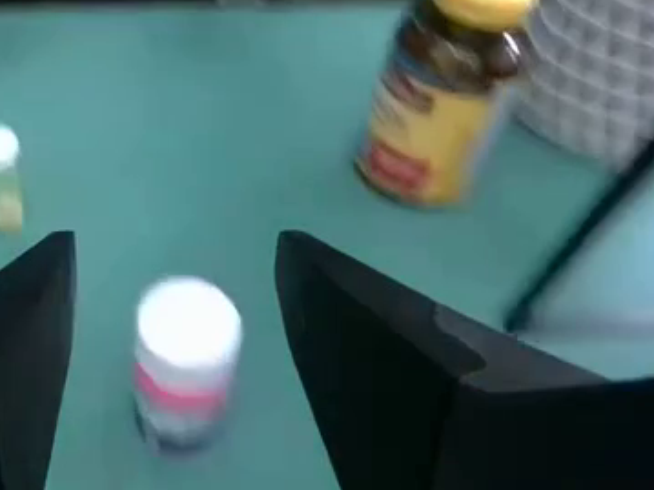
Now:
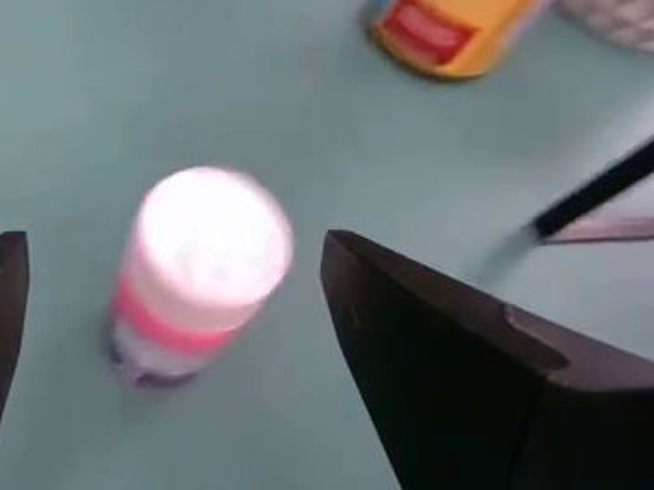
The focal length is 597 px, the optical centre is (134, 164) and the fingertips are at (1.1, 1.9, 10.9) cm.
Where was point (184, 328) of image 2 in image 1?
[177, 390]
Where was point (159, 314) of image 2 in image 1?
[159, 380]
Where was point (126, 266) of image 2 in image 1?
[137, 350]
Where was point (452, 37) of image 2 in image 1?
[415, 172]
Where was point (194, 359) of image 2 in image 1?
[194, 419]
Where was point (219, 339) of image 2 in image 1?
[205, 399]
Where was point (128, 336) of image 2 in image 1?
[146, 409]
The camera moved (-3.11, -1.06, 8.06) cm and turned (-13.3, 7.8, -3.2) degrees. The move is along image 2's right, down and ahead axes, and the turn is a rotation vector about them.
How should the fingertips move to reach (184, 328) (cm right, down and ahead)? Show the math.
Same point in image 1: (177, 390)
Lens distortion: small
Without the rotation = (177, 390) rotated by (13.3, -7.8, 3.2) degrees = (87, 242)
Parallax in x = 87 - 184 = -97 px
Pixels from centre = 87 - 134 = -47 px
Depth = (focal length * move right - pixels from centre * move ahead) / parallax = (597 * (-3.11) - (-47) * 8.06) / (-97) = (-1856.67 - (-378.82)) / (-97) = -1477.85 / (-97) = 15.2 cm
Right of the camera = (x - centre x) * depth / focal length = (184 - 134) * 15.2 / 597 = 1.3 cm
Down from the camera = (y - centre y) * depth / focal length = (328 - 164) * 15.2 / 597 = 4.2 cm
From the fingertips = (right, down, depth) - fingertips = (1.3, 4.2, 15.2) - (1.1, 1.9, 10.9) = (0.2, 2.3, 4.3) cm
Between the fingers? no
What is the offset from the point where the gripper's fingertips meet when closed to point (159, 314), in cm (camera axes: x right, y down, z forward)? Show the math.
Same point in image 1: (159, 380)
Lens distortion: small
Without the rotation = (159, 380) rotated by (13.3, -7.8, 3.2) degrees = (70, 232)
Parallax in x = 70 - 159 = -89 px
Pixels from centre = 70 - 134 = -64 px
Depth = (focal length * move right - pixels from centre * move ahead) / parallax = (597 * (-3.11) - (-64) * 8.06) / (-89) = (-1856.67 - (-515.84)) / (-89) = -1340.83 / (-89) = 15.1 cm
Right of the camera = (x - centre x) * depth / focal length = (159 - 134) * 15.1 / 597 = 0.6 cm
Down from the camera = (y - centre y) * depth / focal length = (314 - 164) * 15.1 / 597 = 3.8 cm
From the fingertips = (right, down, depth) - fingertips = (0.6, 3.8, 15.1) - (1.1, 1.9, 10.9) = (-0.5, 1.9, 4.2) cm
Between the fingers? no
